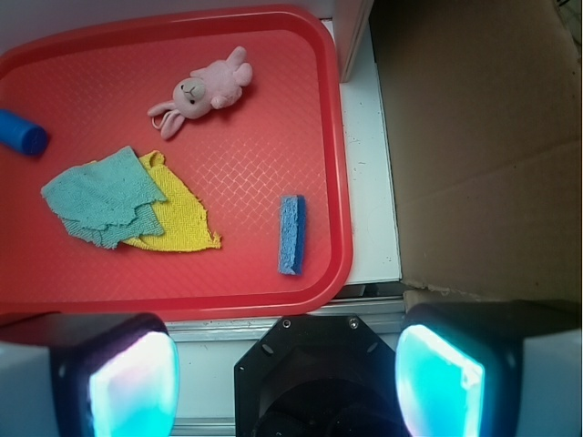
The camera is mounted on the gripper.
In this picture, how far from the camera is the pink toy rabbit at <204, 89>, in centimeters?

Looks like 27.8 cm.

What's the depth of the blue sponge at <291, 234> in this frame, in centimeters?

The camera is 27.6 cm from the blue sponge at <291, 234>.

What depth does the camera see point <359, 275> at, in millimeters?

I'd estimate 292 mm.

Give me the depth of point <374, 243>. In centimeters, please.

I'd say 29.5 cm.

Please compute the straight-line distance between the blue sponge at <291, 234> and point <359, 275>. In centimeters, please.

8.0 cm

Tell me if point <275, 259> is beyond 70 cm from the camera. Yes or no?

no

